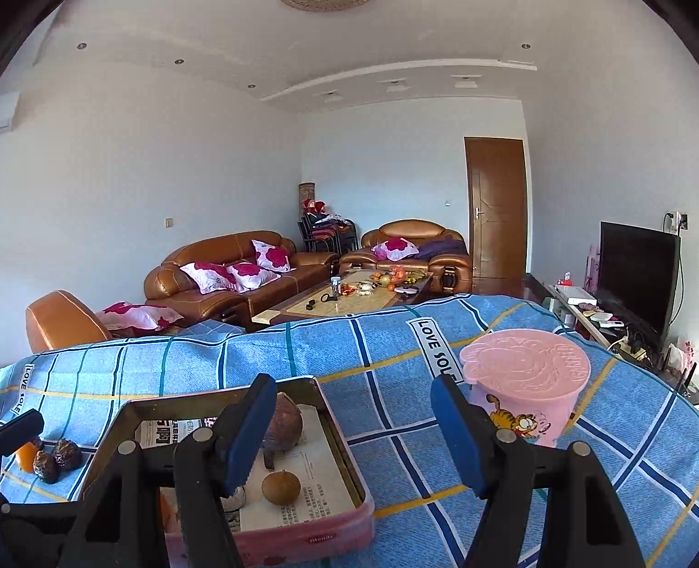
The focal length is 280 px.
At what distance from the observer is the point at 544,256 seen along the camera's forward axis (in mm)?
3021

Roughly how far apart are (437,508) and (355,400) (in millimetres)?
138

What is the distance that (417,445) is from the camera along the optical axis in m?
0.202

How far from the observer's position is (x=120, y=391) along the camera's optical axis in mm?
234

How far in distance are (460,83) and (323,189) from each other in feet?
8.862

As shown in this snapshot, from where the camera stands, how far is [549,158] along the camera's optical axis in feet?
8.243

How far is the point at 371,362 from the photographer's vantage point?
287mm

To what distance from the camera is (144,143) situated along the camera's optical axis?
1873 millimetres

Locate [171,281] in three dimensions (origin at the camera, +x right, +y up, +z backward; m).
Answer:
(-1.480, 0.044, -2.009)

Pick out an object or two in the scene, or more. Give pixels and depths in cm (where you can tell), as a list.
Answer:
- flat television (637,273)
- low coffee table (351,300): 166.1 cm
- wooden door (495,209): 362.1 cm

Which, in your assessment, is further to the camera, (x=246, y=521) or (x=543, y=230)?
(x=543, y=230)

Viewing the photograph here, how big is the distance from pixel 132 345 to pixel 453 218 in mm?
4105

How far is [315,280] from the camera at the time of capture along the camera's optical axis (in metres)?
3.023

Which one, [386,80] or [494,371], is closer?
[494,371]

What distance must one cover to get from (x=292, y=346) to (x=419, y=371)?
139mm

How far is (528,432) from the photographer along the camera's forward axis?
139mm

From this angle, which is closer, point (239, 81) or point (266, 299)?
point (266, 299)

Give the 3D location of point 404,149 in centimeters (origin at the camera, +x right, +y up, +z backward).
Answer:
(81.7, 201.8, -382.5)
